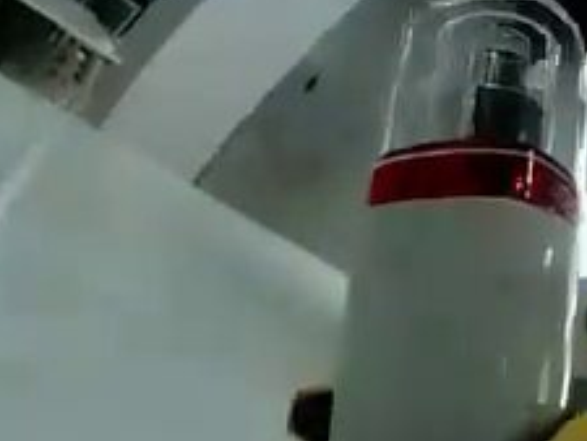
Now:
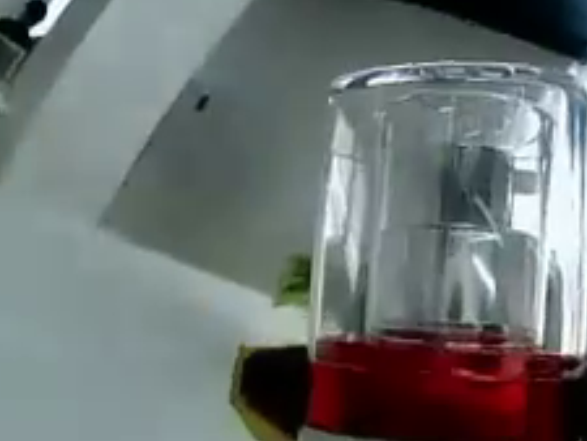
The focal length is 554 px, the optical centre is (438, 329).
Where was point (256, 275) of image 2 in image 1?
[344, 259]
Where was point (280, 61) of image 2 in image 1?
[393, 53]
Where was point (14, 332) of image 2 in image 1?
[106, 271]
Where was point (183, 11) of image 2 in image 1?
out of view
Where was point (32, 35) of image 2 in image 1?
out of view
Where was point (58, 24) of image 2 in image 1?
out of view
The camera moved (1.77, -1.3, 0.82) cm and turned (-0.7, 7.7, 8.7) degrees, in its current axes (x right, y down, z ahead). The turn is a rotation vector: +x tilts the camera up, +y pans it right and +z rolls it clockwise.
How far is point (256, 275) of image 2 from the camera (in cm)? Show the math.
Match in image 1: (344, 259)
Lens distortion: too large to triangulate
Estimated depth ≈ 284.7 cm
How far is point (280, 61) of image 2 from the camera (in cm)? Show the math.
Match in image 1: (393, 53)
Lens distortion: too large to triangulate
Estimated depth ≈ 307.1 cm
